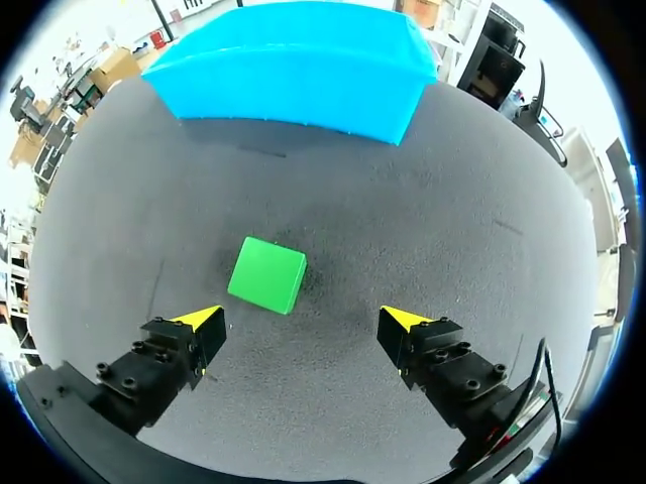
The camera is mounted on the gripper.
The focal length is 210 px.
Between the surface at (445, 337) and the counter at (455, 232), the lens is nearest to the surface at (445, 337).
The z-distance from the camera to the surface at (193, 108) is 5.8 inches.
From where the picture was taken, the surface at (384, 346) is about 3.7 inches away.
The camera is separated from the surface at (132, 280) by 4.7 inches.
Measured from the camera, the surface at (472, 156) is 5.4 inches away.
